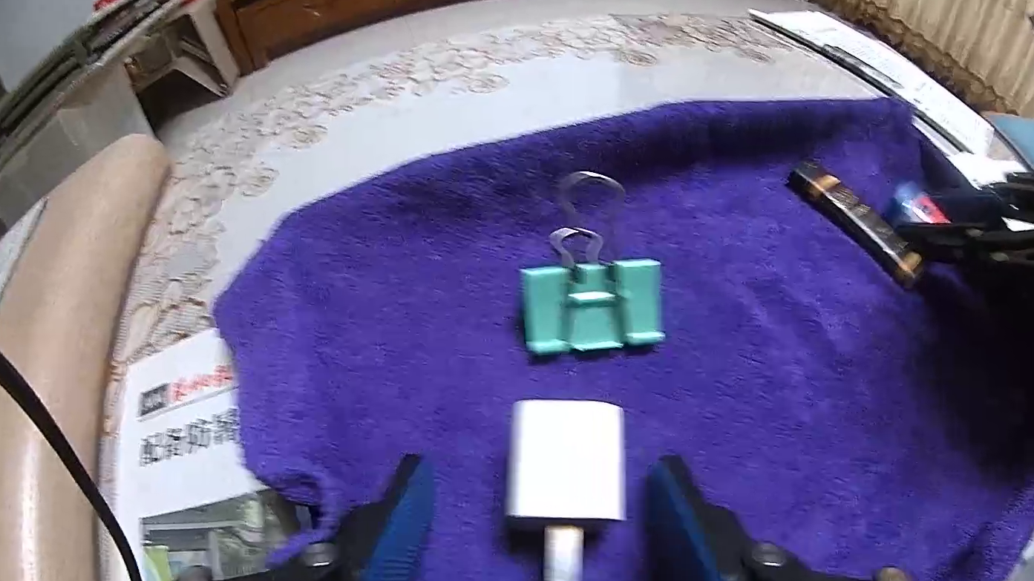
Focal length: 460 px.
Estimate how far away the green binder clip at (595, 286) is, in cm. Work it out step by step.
True size: about 4.2 cm
Edge pixels: (522, 291), (660, 283)
Size in pixels = sqrt((660 - 522)^2 + (291 - 283)^2) = 138 px
Depth = focal length * true size / size in pixels = 460 * 4.2 / 138 = 14.0 cm
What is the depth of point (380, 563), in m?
0.076
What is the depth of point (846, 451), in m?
0.123
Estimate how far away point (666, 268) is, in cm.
16.1
